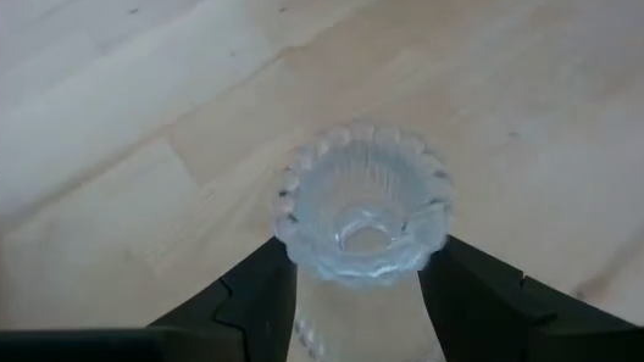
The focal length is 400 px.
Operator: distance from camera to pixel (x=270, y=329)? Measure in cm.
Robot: It's roughly 7 cm from the lens.
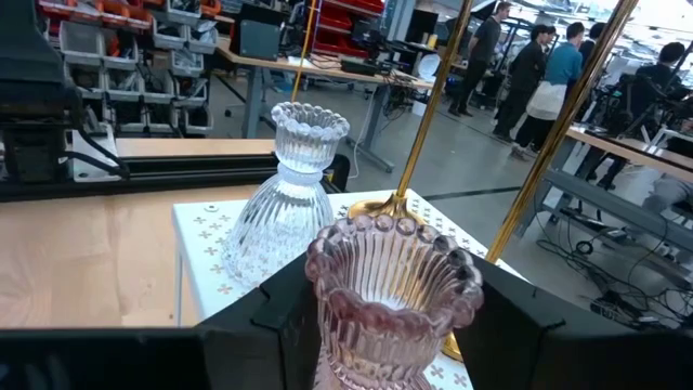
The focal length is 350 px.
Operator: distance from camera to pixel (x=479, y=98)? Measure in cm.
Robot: It's roughly 535 cm from the lens.
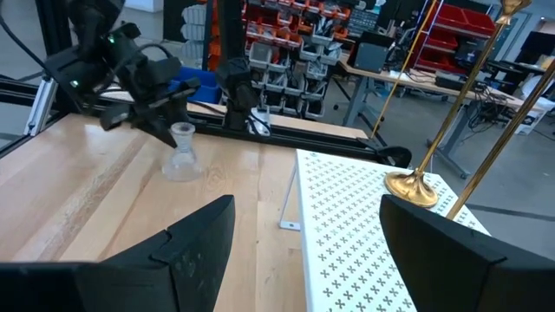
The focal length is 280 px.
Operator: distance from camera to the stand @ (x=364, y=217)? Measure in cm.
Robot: It's roughly 29 cm from the lens.
